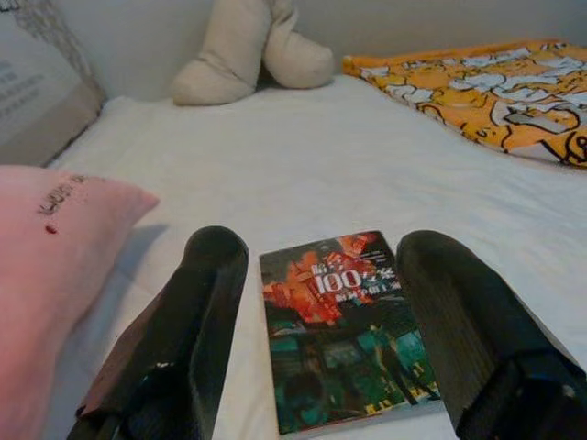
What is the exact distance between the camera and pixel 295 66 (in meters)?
1.019

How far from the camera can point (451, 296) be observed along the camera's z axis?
0.077 meters

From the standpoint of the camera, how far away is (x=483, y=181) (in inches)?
21.23

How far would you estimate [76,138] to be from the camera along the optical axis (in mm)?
869

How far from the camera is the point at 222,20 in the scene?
3.237 feet

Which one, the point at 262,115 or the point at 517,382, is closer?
the point at 517,382

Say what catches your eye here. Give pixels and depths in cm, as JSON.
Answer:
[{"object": "book", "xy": [344, 331], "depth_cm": 32.5}]

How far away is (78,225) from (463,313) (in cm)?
34.5

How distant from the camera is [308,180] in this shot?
59.4 cm

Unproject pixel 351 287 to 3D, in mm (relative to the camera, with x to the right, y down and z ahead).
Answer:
(54, 65, 367)

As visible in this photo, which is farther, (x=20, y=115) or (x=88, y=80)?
(x=88, y=80)

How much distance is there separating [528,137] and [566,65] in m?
0.599

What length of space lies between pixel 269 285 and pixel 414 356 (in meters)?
0.156

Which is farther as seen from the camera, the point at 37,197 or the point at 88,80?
the point at 88,80

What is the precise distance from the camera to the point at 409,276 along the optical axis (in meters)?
0.100

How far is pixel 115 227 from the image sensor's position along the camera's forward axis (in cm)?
38.1

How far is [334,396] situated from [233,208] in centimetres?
32.3

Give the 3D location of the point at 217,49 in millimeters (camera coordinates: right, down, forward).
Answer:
(-210, -463, 998)
